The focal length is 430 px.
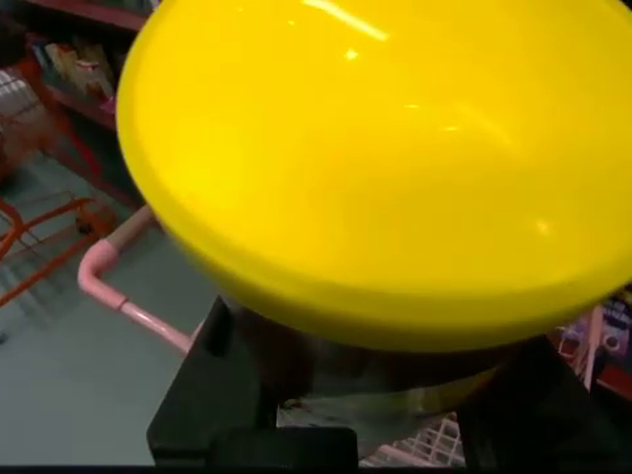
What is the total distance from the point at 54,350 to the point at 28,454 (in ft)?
1.079

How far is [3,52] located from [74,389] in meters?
1.028

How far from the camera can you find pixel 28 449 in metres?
1.209

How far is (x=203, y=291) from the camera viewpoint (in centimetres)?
153.9

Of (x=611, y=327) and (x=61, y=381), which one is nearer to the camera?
(x=611, y=327)

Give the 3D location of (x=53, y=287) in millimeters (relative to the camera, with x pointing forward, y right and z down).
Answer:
(1595, -976, 190)

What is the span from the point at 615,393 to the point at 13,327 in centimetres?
176.0

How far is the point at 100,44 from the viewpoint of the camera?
1577 mm

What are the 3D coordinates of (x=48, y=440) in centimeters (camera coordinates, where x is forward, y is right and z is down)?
(122.2, -76.9, 58.5)

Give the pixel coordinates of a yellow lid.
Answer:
[411, 158]

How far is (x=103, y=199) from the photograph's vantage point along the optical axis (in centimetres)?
187.9

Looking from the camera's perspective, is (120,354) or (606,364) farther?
(120,354)

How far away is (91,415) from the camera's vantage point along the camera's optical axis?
4.123 feet

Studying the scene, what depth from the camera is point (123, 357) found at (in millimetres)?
1375

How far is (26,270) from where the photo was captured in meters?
1.643

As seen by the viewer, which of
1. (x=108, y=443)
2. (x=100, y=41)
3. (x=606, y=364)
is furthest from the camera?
(x=100, y=41)

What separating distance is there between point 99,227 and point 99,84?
52.7 centimetres

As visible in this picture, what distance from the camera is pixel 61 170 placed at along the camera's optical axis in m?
2.071
